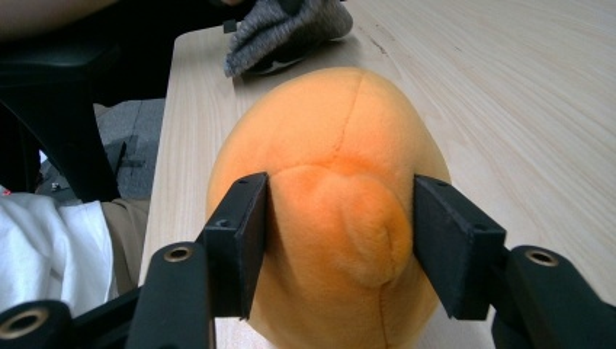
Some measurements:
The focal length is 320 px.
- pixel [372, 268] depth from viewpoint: 7.6 centimetres
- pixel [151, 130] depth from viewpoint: 146.3 centimetres
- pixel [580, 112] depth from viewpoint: 27.1 centimetres
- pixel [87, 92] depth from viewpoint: 40.4 centimetres
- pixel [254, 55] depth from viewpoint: 32.8 centimetres
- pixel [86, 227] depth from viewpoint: 32.2 centimetres
